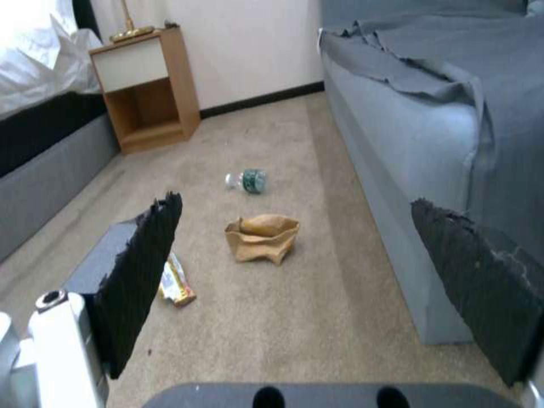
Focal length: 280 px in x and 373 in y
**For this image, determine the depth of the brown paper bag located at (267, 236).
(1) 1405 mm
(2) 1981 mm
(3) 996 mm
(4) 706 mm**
4

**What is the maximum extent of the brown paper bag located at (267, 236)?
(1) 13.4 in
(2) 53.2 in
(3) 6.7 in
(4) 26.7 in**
3

